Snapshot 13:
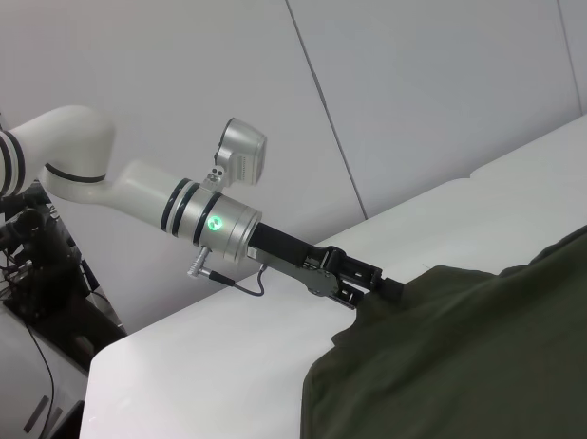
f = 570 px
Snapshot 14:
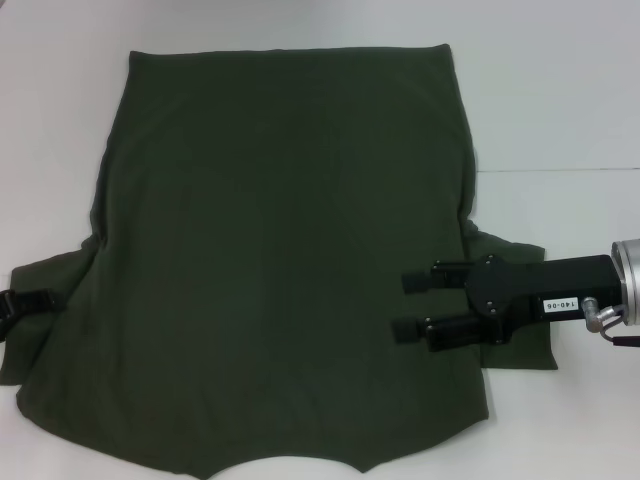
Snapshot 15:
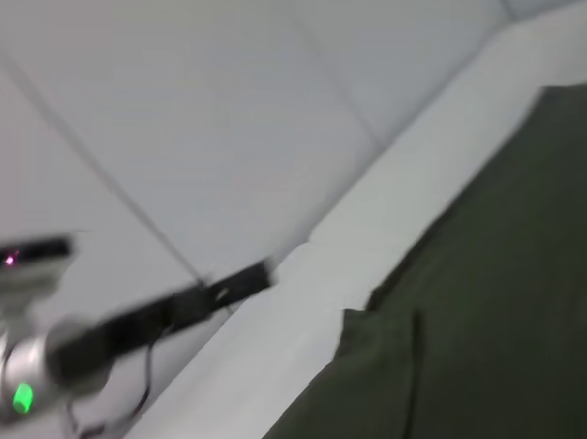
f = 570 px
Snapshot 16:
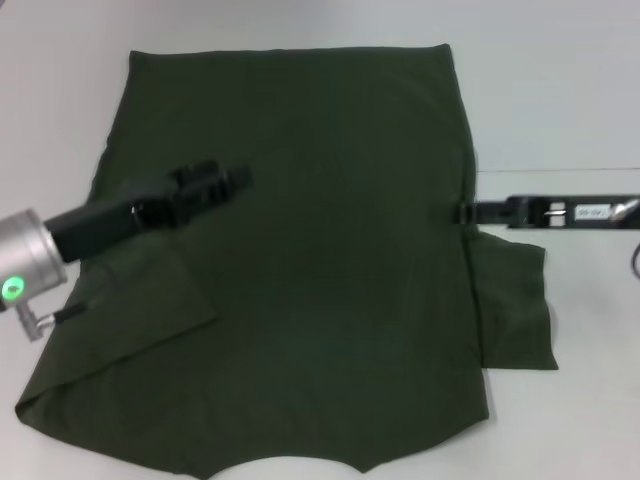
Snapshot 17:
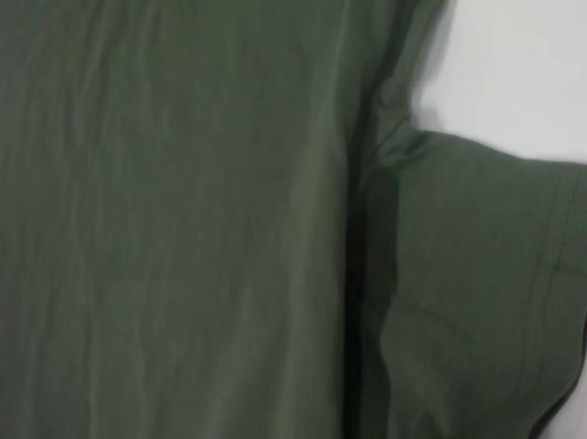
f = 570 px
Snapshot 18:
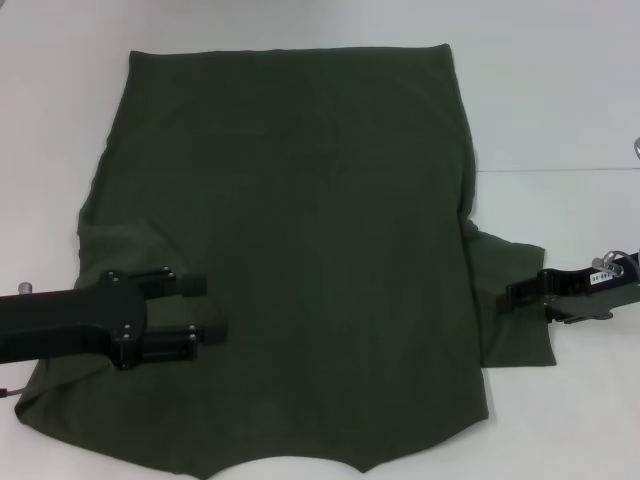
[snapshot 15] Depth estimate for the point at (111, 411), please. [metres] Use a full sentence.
Looking through the camera, the point at (111, 411) is about 0.852 meters away.
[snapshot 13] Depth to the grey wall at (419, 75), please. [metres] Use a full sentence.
From where the picture was taken, the grey wall at (419, 75) is about 0.851 meters away.
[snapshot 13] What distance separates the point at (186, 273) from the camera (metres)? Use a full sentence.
The point at (186, 273) has a depth from the camera of 0.875 meters.
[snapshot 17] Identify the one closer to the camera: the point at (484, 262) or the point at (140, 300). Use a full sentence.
Between the point at (484, 262) and the point at (140, 300), the one that comes first in depth is the point at (484, 262).
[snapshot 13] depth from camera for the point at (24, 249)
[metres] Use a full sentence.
From where the picture was taken, the point at (24, 249) is about 1.502 meters away.
